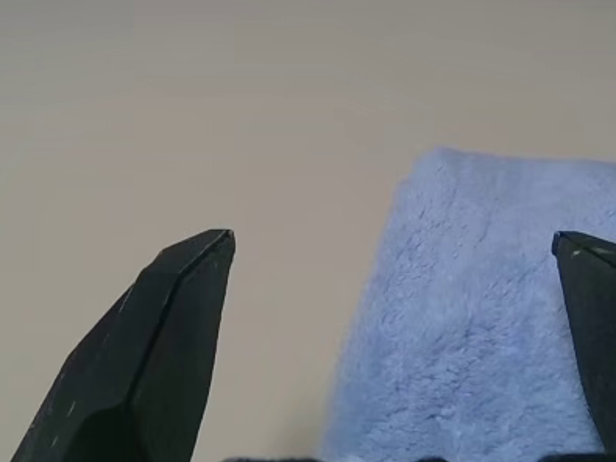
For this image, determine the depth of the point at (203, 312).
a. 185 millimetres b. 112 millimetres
b
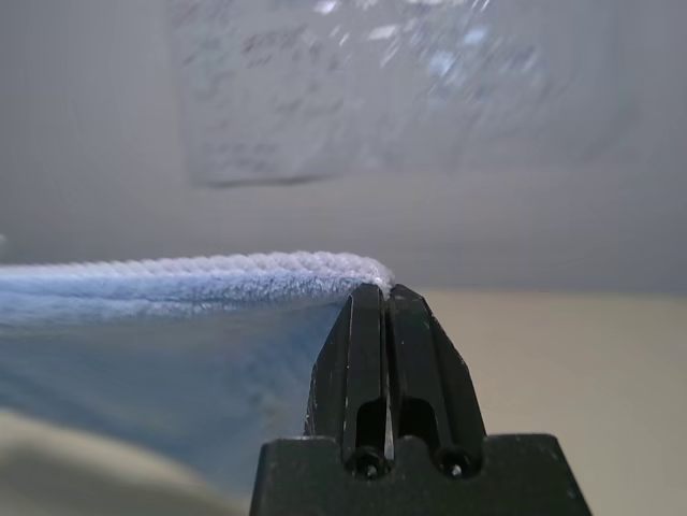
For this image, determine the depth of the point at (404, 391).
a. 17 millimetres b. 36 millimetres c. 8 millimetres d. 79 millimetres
d
